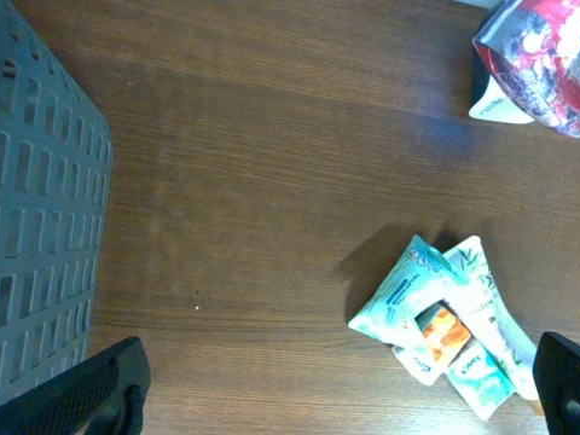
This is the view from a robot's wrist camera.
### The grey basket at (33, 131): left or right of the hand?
Aligning the TCP with the grey basket at (33, 131) requires a shift to the left.

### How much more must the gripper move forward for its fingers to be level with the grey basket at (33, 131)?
The fingertips would come level with the grey basket at (33, 131) after a forward move of 15.0 centimeters.

